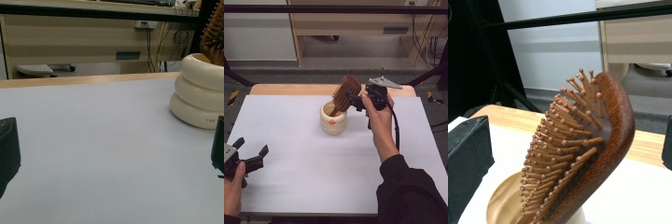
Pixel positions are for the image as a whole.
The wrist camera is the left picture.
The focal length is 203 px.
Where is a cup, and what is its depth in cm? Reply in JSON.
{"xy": [210, 95], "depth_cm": 29.0}
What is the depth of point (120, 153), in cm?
25.4
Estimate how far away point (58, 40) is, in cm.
137.5
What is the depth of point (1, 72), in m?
1.32
